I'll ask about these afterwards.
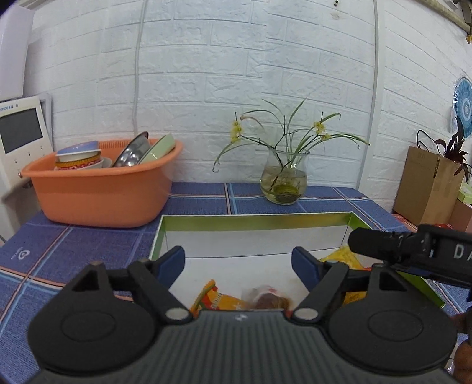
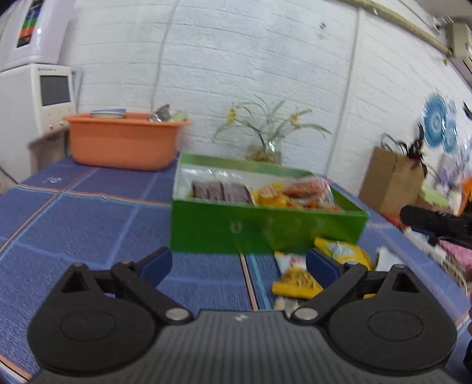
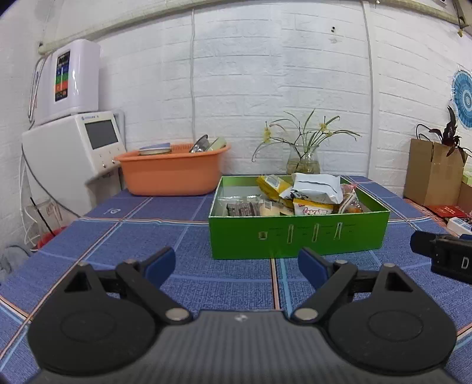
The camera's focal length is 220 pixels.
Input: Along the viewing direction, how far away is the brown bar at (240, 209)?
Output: 13.7 inches
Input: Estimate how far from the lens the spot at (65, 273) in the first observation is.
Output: 8.5 inches
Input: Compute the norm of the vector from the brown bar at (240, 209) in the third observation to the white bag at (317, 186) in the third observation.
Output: 5.1 inches
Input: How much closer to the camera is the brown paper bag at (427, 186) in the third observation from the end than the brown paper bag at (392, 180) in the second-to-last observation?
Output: 6.9 inches
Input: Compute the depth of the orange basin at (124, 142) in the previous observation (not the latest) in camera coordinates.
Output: 16.1 inches
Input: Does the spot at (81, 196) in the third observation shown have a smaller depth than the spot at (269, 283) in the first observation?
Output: no
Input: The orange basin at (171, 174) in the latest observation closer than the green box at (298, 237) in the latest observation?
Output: no
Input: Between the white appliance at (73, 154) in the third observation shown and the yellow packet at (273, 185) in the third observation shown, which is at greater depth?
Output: the white appliance
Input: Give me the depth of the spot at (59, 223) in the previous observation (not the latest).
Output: 8.8 inches
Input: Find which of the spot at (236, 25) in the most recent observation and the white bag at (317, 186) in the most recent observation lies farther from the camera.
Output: the spot at (236, 25) in the most recent observation
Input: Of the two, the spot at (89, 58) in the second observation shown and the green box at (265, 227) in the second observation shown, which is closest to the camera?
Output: the green box at (265, 227) in the second observation shown
